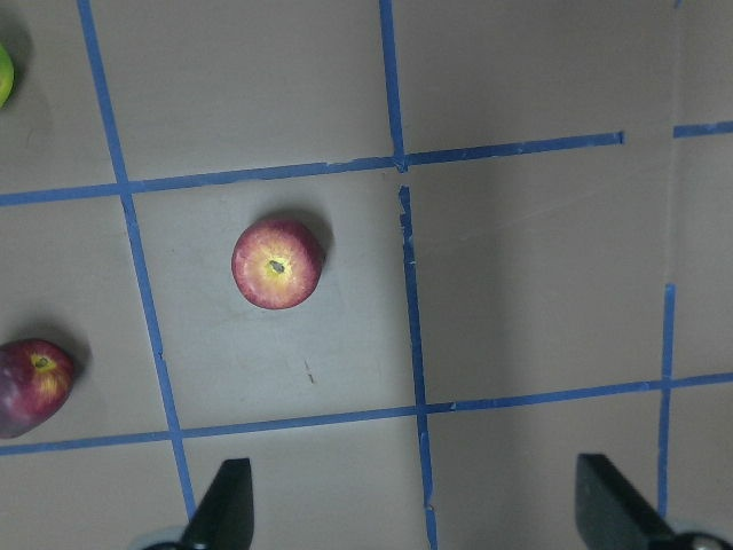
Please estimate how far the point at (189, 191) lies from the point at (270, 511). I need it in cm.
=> 34.8 cm
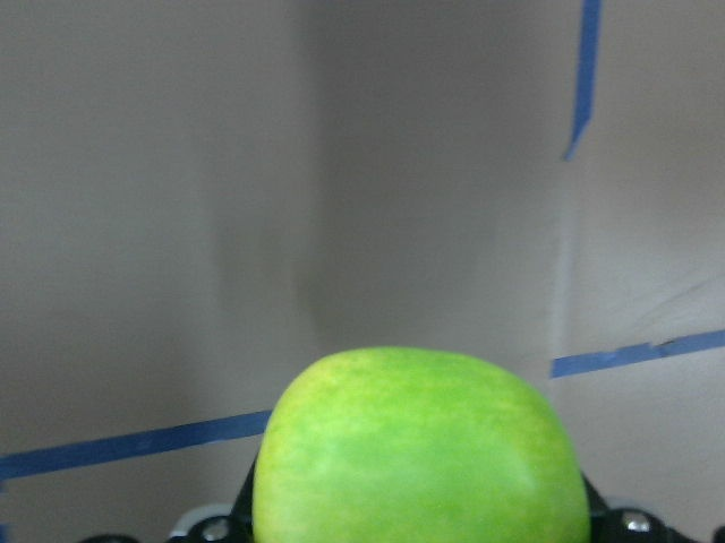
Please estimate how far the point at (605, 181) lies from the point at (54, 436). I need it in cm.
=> 26.6 cm
